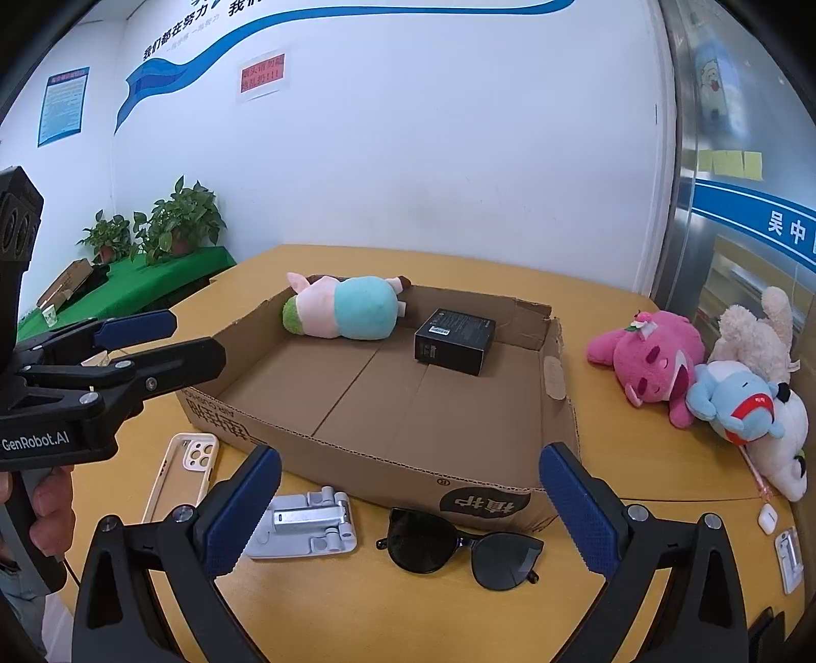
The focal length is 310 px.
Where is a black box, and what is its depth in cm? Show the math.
Location: (452, 339)
Edge pixels: (417, 331), (488, 349)
Apparent size = √((488 − 417)² + (349 − 331)²) = 73 px
Actual size ≈ 10.2 cm
Distance = focal length × actual size / apparent size = 310 × 10.2 / 73 = 43.3 cm
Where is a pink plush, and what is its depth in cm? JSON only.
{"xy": [653, 355], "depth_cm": 33.9}
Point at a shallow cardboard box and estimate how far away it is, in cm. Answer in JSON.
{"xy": [370, 422], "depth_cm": 35.6}
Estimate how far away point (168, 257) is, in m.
1.037
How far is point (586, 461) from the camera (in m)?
0.302
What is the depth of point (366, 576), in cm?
21.0
